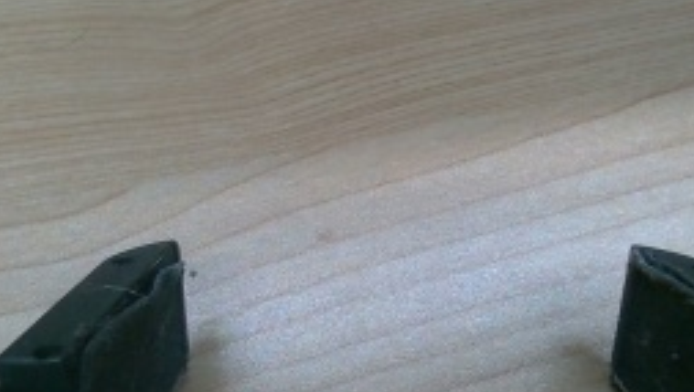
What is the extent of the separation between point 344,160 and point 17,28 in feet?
0.292

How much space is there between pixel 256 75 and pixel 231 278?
0.051 meters

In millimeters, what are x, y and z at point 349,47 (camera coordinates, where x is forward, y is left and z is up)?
(145, -1, 35)

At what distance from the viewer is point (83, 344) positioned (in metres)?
0.065

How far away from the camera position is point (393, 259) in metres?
0.114

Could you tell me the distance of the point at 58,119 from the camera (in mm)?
132

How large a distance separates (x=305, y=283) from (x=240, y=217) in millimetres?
20

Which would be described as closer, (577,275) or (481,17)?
(577,275)

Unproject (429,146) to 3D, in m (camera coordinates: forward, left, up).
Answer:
(0.129, -0.018, 0.010)

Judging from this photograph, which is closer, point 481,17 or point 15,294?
point 15,294

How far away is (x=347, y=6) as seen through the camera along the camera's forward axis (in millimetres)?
152

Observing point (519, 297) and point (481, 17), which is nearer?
point (519, 297)

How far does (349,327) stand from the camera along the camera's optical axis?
0.106m

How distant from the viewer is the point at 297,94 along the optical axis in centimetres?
13.7

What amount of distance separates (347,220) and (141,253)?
44 mm

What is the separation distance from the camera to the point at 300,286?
0.111m

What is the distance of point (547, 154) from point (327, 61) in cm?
5.4

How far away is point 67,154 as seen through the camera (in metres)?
0.127

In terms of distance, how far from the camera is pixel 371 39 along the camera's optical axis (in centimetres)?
14.6

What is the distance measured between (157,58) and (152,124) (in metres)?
0.020

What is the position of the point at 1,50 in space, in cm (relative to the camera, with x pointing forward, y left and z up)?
(14.4, 8.2, 3.4)
